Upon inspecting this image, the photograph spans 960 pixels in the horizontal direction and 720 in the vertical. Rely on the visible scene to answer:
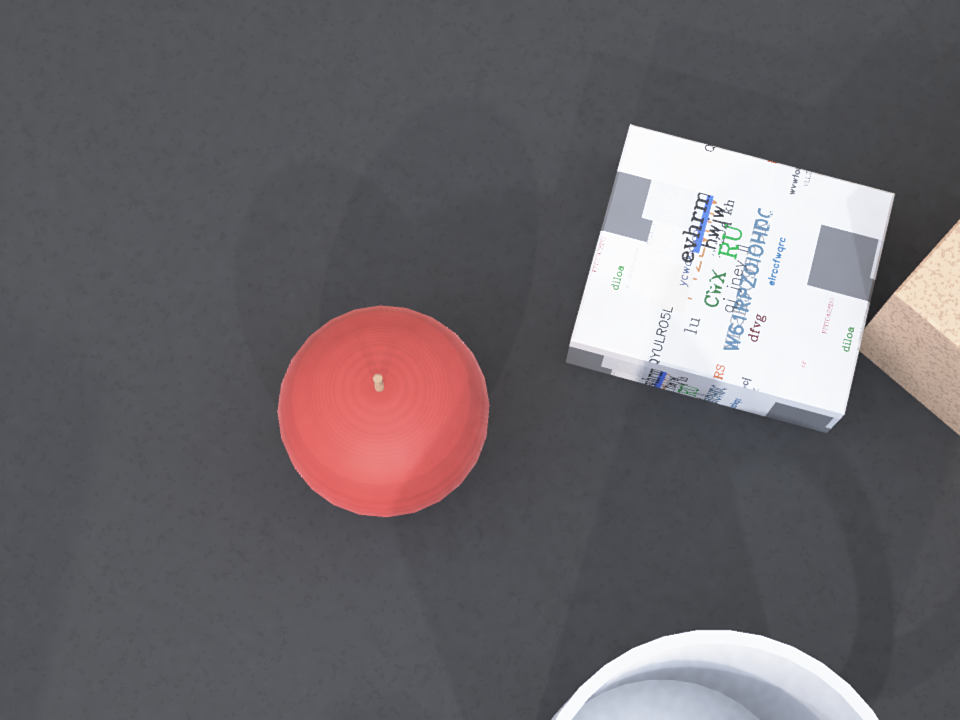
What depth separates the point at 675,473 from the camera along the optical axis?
51.8 cm

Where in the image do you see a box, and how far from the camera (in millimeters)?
[732,279], 506 millimeters

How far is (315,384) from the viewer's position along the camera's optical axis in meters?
0.471

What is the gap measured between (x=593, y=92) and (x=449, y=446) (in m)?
0.143

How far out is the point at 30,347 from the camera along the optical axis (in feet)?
1.726

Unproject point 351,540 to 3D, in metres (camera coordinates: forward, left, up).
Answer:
(0.512, 0.039, -0.054)

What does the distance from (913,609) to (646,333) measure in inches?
4.55

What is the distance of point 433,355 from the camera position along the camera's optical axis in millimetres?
473

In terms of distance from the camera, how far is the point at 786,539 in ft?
1.682

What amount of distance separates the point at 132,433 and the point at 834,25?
0.860 ft

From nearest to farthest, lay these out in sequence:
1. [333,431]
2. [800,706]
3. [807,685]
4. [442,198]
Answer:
[807,685] < [800,706] < [333,431] < [442,198]

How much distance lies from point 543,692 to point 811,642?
8.1 cm

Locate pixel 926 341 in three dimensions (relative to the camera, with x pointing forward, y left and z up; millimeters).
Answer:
(485, -128, 5)

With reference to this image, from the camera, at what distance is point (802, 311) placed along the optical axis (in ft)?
1.652

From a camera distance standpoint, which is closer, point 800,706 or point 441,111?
point 800,706

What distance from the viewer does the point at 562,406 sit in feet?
1.715

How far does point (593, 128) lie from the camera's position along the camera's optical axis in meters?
0.547

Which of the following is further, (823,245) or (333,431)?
(823,245)
